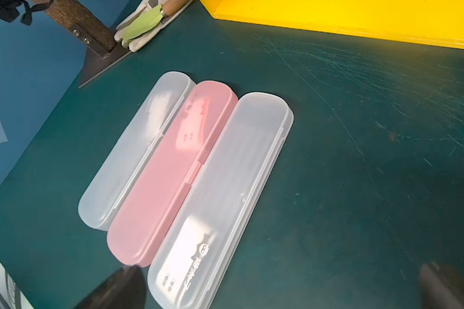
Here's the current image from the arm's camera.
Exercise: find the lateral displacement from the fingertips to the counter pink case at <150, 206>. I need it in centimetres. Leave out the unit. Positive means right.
-15.0

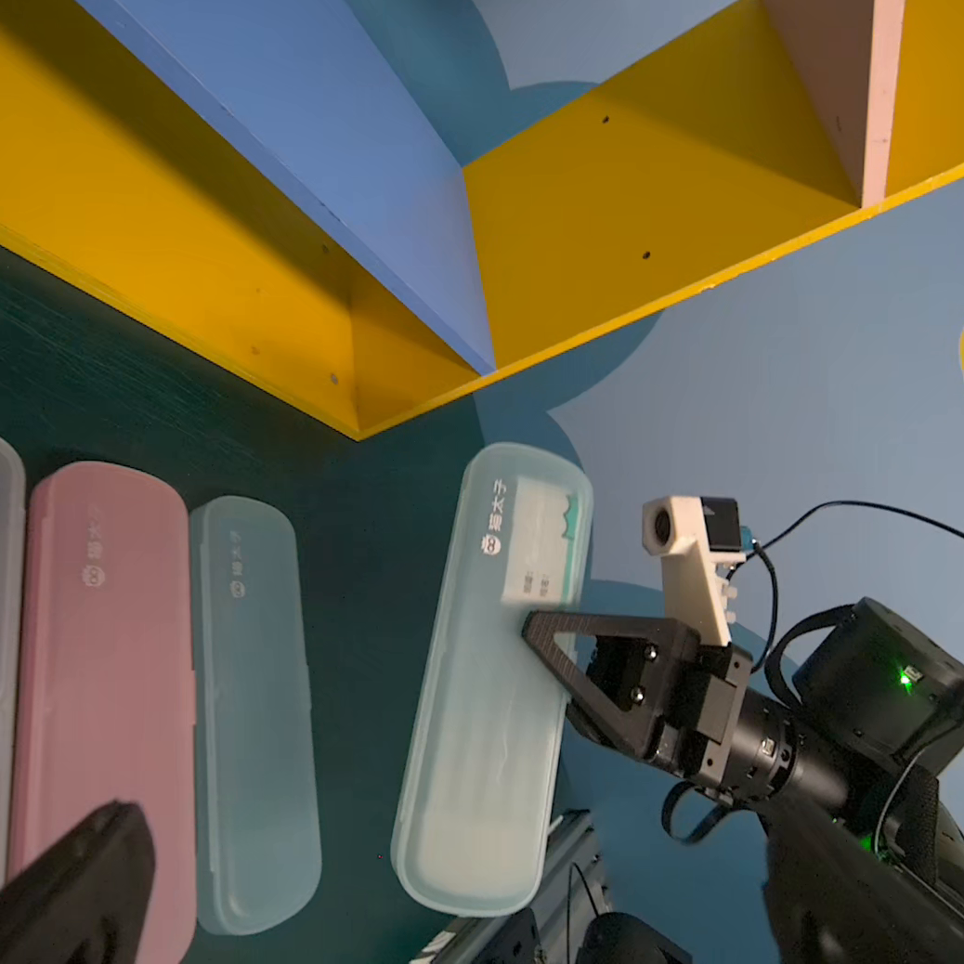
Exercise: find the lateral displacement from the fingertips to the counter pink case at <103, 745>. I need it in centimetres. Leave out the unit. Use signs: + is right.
-15.6

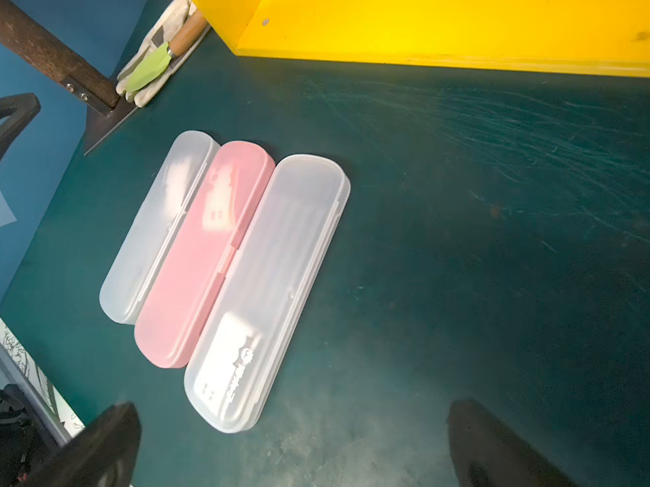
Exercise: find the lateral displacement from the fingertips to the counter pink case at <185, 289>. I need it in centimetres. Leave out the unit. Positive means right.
-10.5

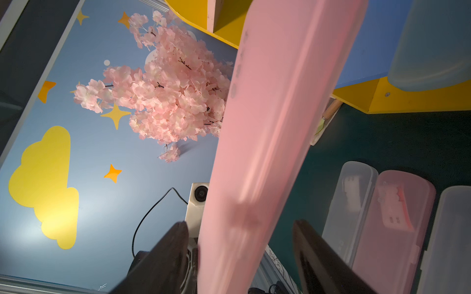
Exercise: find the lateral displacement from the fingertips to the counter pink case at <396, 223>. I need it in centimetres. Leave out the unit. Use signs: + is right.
25.8

